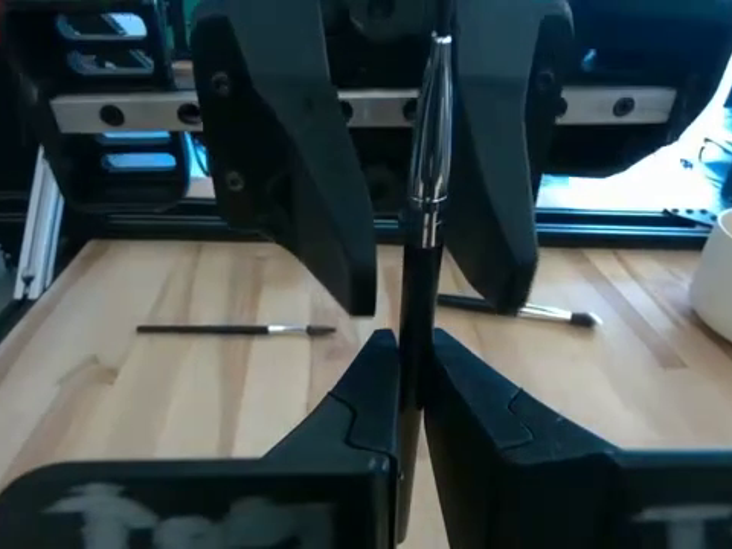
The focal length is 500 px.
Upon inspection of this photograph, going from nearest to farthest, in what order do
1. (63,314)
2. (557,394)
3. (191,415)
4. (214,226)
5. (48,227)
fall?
(191,415) → (557,394) → (63,314) → (48,227) → (214,226)

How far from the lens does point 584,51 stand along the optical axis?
0.134 meters

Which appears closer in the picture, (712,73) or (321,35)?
(321,35)

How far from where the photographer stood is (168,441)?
30.6cm

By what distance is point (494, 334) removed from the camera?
41.8 centimetres

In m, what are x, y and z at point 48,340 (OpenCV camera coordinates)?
(-0.242, 0.050, 0.377)

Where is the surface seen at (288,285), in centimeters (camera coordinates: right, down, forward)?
(-7.2, 1.0, 46.2)

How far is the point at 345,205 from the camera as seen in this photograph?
84 millimetres

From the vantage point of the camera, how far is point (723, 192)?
3.049 meters

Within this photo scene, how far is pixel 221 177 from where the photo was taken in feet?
0.413

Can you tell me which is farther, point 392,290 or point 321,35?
point 392,290

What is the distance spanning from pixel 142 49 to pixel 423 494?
0.850 feet

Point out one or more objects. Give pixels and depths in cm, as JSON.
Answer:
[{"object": "thin brush", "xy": [420, 183], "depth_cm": 8.9}]

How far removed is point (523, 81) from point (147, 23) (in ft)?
0.303

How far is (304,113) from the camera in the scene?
0.100 meters

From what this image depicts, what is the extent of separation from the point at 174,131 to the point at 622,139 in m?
0.134

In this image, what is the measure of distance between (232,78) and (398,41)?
47mm

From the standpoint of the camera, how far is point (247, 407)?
0.333 metres
